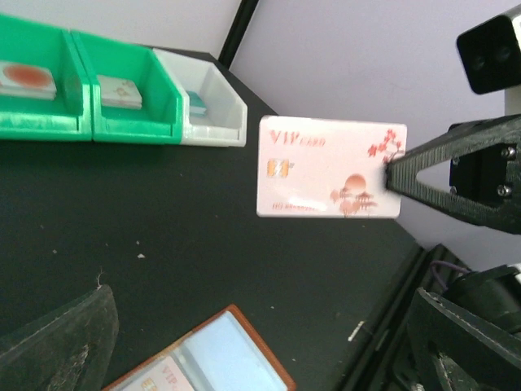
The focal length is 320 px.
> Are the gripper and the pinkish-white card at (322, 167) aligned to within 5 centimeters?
Yes.
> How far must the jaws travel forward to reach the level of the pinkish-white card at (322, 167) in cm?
10
